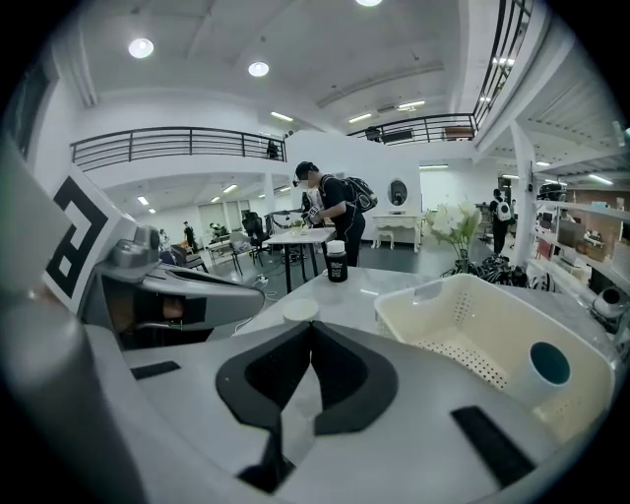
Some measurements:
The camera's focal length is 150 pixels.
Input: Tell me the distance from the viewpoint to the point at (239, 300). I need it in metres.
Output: 0.11
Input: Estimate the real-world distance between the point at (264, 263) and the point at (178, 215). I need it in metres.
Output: 3.84
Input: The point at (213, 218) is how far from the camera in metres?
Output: 4.62
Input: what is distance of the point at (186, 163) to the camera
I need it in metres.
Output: 2.72
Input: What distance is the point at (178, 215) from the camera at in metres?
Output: 3.90
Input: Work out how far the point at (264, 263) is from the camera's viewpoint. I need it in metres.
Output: 3.17
